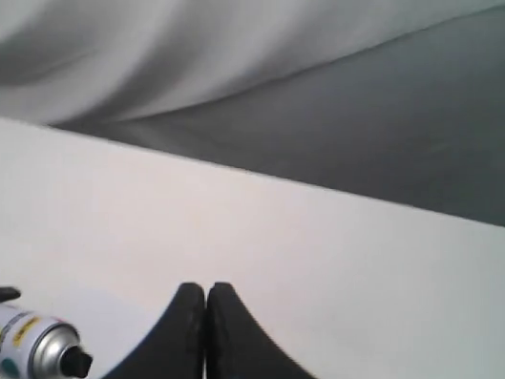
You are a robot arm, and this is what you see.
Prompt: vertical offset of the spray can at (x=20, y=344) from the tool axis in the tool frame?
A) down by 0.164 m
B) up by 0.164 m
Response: A)

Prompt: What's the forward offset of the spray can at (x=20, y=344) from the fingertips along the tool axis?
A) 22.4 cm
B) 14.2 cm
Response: A)

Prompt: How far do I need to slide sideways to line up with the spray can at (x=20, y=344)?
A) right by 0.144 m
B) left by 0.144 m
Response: B)

